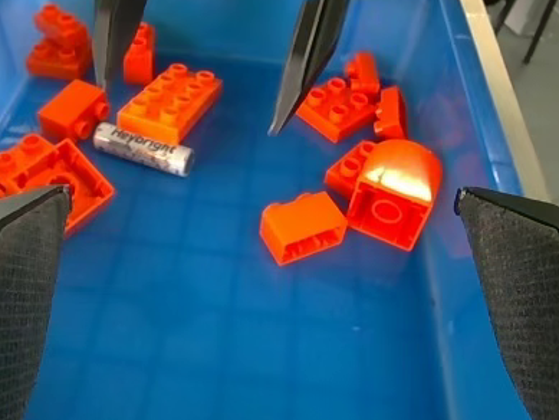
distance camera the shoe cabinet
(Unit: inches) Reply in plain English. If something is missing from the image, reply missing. missing
How far does the spot at pixel (x=142, y=75) sit from the long orange brick at (x=171, y=101), in inches? Reply in plain English. If something is missing from the image, reply missing. The segment joining the long orange brick at (x=171, y=101) and the spot at pixel (x=142, y=75) has a length of 1.4 inches.
If I'm looking through this camera, how far away is the spot at pixel (x=368, y=413), in inches? Reply in plain English. In this image, the depth of the spot at pixel (x=368, y=413) is roughly 7.7 inches.
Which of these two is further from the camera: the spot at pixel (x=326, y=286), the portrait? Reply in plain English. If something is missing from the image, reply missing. missing
